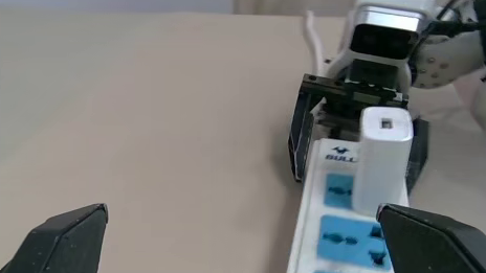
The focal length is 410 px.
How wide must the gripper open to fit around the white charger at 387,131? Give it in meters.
The width across the white charger at 387,131 works out to 0.024 m.
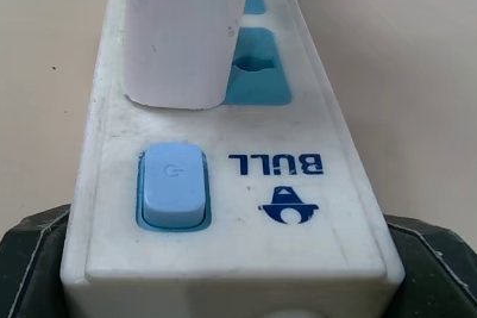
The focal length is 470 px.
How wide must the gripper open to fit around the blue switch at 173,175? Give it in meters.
The width across the blue switch at 173,175 works out to 0.011 m.
